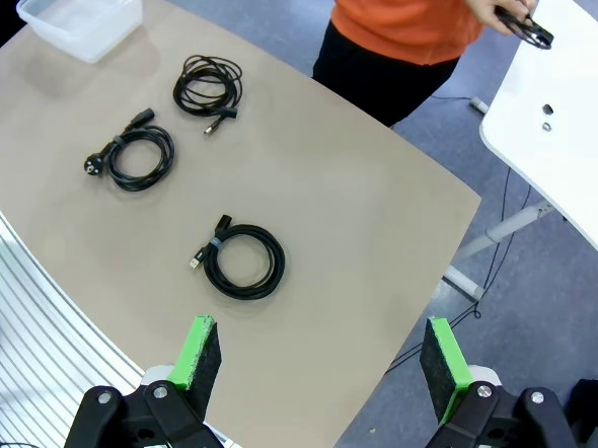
Input: The spot at column 516, row 148 closer than the spot at column 189, row 326?
Output: no
Input: Please tell me the depth of the spot at column 540, row 162 as seen from the camera.
Output: 71.7 centimeters
Input: How far away from the viewer does the spot at column 366, row 344 sit?
Output: 54.4 centimeters
Input: Can you tell how far the spot at column 258, row 27 is from the camera?
Output: 192.0 centimeters
Input: Give an estimate of the distance between the spot at column 258, row 27 and the spot at column 366, row 344.
Output: 194.1 centimeters
Input: From where this photo was taken, how far away is the spot at column 205, row 235?
Output: 57.5 centimeters
Input: i need the depth for the spot at column 45, row 72
Output: 65.6 centimeters
